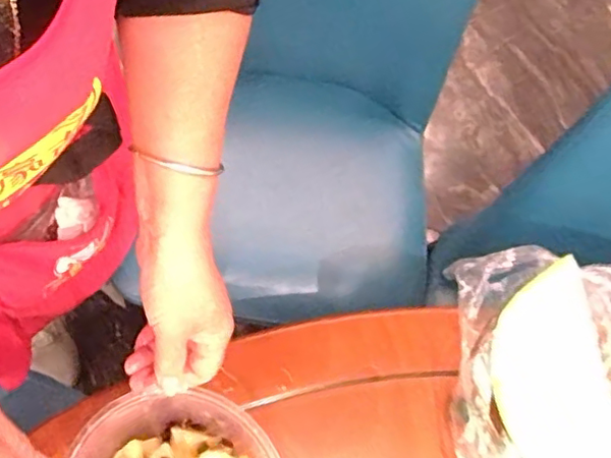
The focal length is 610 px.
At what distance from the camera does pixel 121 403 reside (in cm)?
44.8

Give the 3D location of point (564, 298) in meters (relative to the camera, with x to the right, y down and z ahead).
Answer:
(0.201, 0.054, 0.559)

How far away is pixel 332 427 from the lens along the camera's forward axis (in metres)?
0.557

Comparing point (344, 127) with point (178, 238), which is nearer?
point (178, 238)

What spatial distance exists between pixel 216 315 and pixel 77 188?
268mm

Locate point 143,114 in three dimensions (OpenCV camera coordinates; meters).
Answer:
(-0.110, -0.078, 0.397)

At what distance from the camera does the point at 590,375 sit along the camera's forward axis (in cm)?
54.9

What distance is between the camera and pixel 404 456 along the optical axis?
0.555 metres

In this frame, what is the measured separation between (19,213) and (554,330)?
0.468m

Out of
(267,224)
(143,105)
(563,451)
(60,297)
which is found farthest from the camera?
(267,224)

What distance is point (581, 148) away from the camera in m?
0.719

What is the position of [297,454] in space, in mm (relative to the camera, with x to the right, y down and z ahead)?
(-12, 190, 544)

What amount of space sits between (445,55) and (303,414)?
0.562 metres

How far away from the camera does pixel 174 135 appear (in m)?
0.396

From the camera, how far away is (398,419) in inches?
22.18

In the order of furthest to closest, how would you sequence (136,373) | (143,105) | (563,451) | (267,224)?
(267,224) → (563,451) → (136,373) → (143,105)

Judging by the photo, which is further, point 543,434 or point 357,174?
point 357,174

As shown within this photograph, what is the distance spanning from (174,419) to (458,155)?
1127 mm

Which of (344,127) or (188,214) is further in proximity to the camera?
(344,127)

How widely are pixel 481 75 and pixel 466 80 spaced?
0.125 feet

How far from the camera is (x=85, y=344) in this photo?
1201 millimetres

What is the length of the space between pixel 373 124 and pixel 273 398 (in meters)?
0.507

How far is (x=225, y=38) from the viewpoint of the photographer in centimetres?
38.4
